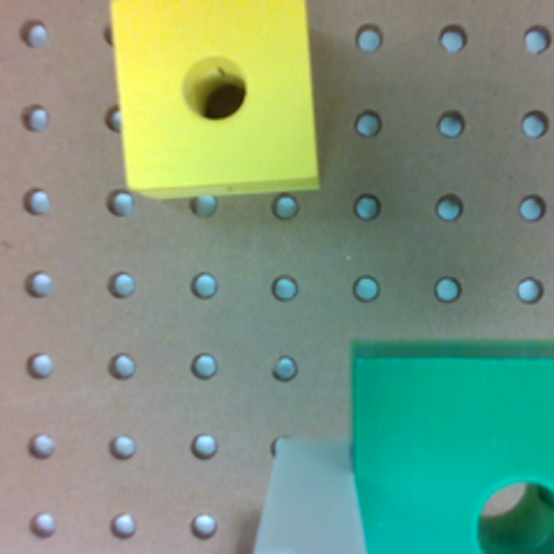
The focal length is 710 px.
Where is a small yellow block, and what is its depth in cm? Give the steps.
Location: (215, 72)
Opposite edges: (120, 101), (311, 88)
Span in pixels = sqrt((311 - 120)^2 + (101 - 88)^2) = 191 px
Actual span: about 5.0 cm
Depth = focal length * actual span / span in pixels = 710 * 5.0 / 191 = 18.6 cm
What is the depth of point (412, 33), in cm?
21.5
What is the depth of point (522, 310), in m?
0.220
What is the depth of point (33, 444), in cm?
22.3
